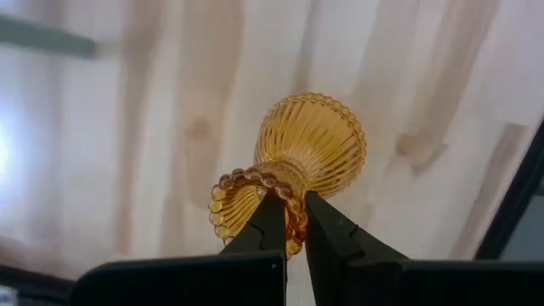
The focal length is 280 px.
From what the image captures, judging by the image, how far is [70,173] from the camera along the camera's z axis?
261 mm

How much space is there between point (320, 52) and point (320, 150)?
13.5cm

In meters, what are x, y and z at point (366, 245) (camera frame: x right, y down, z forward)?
(0.022, 0.021, 0.065)

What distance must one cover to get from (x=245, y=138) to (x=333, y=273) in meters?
0.20

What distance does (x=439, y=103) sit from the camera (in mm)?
241

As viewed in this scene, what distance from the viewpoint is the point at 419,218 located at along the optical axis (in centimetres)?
27.4

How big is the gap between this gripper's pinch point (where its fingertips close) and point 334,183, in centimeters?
2.4

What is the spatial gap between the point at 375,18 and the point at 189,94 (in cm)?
16.8

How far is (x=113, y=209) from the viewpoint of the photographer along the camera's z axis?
27.2 cm

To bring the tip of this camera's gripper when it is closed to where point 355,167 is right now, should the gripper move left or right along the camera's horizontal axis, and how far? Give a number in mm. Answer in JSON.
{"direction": "right", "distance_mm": 28}

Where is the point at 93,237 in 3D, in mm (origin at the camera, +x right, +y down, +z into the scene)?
(-186, 84, 280)

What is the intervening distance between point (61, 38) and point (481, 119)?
0.37 m

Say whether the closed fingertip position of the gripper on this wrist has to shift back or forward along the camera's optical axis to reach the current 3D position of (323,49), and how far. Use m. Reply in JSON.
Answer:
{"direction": "forward", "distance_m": 0.120}

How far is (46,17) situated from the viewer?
0.728ft

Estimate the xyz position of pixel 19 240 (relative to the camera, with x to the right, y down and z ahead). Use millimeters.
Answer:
(-262, 87, 279)

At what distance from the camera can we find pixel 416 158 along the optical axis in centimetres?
25.6

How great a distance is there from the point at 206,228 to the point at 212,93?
5.25 inches

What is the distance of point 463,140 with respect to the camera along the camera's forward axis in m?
0.25

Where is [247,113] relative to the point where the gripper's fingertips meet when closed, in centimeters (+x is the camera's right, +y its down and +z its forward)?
(-3.4, -5.7, 13.6)

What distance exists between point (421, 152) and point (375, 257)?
0.23 m

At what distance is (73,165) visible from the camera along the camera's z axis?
0.847ft

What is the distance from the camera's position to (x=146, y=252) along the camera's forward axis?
0.28 m
